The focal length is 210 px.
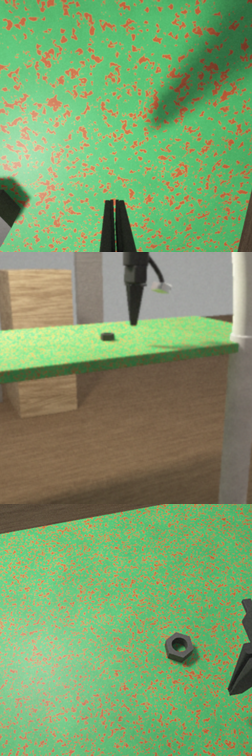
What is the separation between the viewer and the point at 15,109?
14.2 centimetres

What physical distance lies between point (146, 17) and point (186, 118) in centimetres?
7.3

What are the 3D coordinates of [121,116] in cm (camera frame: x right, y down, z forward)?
(-0.4, -0.7, 15.2)

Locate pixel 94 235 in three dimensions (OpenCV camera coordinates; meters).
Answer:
(-0.028, 0.098, 0.190)

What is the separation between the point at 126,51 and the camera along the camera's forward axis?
13.6 cm

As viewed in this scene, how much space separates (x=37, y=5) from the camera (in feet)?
0.398

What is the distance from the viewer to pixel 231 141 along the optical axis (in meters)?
0.169

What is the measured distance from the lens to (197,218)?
19.5 cm

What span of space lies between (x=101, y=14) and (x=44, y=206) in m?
0.152

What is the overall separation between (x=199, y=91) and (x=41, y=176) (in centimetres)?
13.3

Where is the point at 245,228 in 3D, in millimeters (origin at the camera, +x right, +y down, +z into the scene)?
(648, 554, 1206)

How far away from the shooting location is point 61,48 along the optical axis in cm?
13.1

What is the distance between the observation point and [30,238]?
184mm

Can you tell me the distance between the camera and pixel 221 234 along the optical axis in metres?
0.205

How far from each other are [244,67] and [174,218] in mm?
133

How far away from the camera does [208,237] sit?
0.205 metres

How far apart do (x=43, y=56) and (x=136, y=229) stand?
16.2 cm
